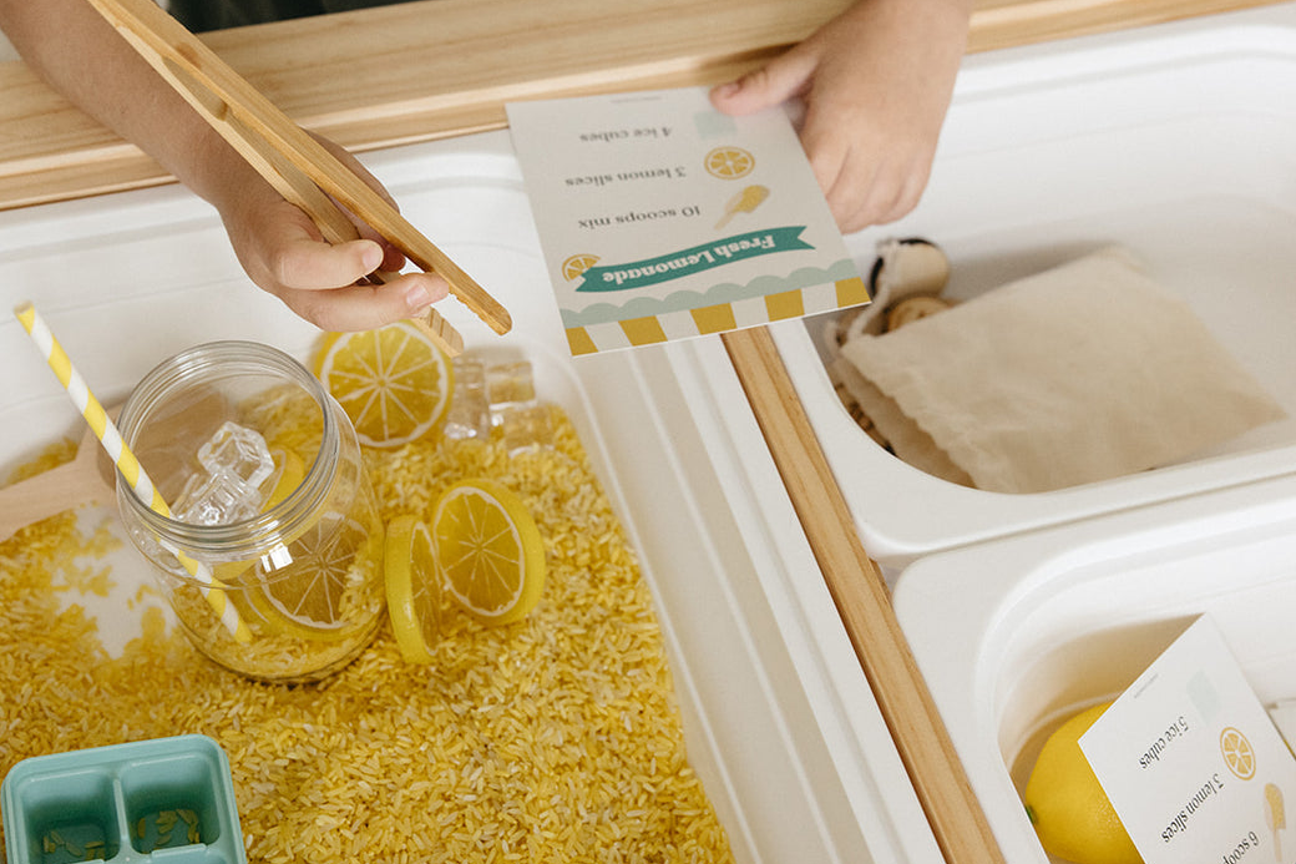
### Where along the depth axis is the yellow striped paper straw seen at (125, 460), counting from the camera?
61.8 cm

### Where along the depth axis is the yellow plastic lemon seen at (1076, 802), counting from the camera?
62.0 cm

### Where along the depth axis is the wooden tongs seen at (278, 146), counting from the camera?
56.4 cm

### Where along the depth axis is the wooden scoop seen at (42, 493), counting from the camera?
69.5 cm

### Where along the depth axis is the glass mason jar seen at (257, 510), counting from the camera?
65.7 cm

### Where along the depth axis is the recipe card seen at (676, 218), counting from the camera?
67.0 cm

